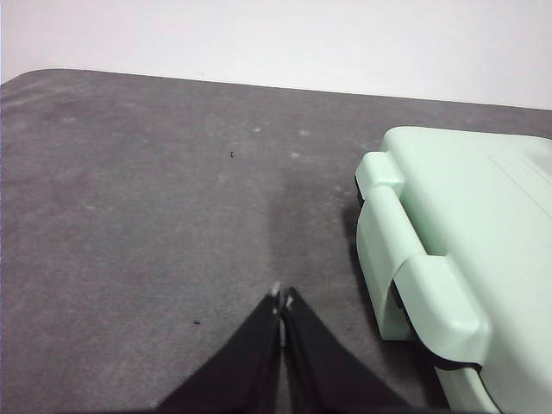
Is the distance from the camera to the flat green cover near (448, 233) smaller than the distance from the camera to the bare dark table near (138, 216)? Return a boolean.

True

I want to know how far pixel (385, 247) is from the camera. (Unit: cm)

23.5 cm.

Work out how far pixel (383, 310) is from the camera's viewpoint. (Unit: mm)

240 mm.

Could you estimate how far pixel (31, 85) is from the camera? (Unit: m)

0.581 m.

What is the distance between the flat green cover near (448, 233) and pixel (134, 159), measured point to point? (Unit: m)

0.328 m.

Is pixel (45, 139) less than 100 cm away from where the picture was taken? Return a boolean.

True

